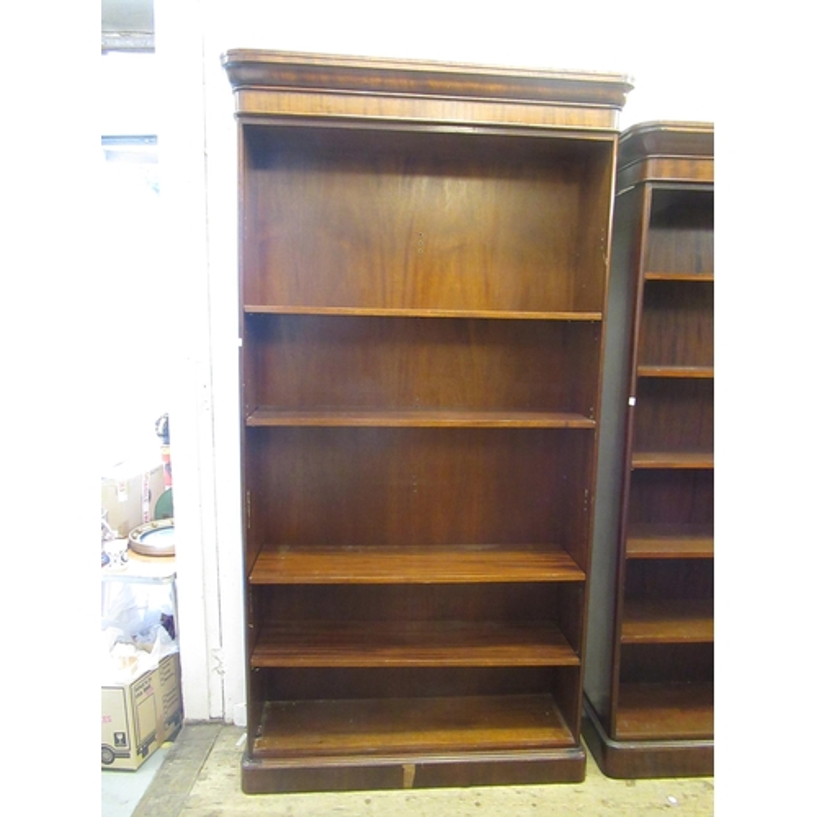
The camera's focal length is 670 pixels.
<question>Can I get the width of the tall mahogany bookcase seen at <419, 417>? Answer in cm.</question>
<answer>Best guess: 111 centimetres.</answer>
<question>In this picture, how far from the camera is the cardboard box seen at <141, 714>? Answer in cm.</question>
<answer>212 centimetres, roughly.</answer>
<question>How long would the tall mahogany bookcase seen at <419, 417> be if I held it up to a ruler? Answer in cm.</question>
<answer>Around 226 centimetres, longest side.</answer>
